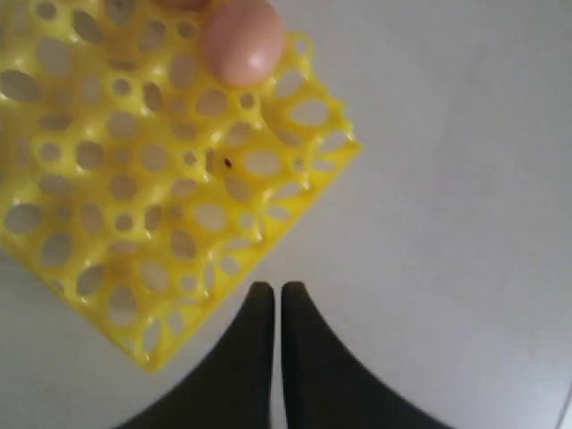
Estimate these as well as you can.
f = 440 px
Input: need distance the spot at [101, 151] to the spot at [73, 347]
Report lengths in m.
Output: ~0.119 m
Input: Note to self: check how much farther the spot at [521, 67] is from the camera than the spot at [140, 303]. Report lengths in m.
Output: My estimate is 0.140 m.
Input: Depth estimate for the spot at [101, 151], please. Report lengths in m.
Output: 0.255 m or so.
